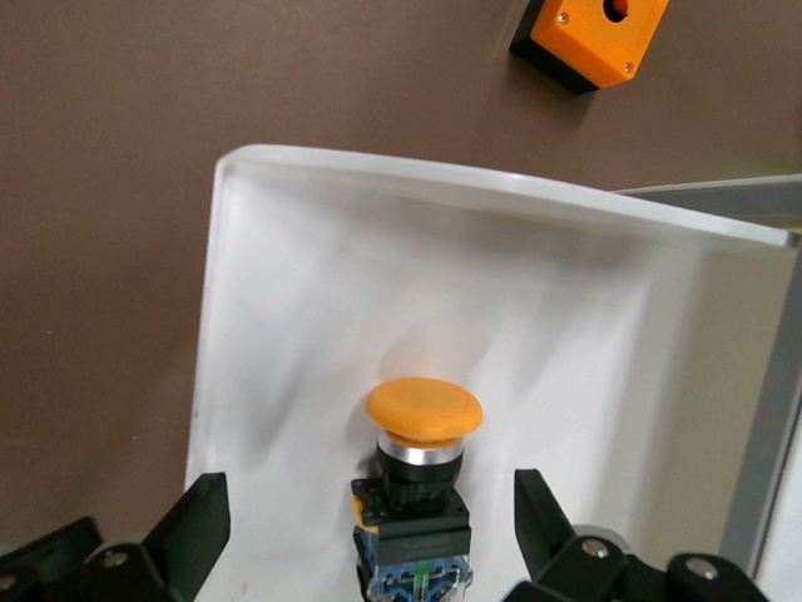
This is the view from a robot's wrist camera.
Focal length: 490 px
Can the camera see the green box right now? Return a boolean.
false

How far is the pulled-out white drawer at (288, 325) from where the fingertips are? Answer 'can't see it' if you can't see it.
6.1 centimetres

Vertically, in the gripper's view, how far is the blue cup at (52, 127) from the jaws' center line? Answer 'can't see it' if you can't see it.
can't see it

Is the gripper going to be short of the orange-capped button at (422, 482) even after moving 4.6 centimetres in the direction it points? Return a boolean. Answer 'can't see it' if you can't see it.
false

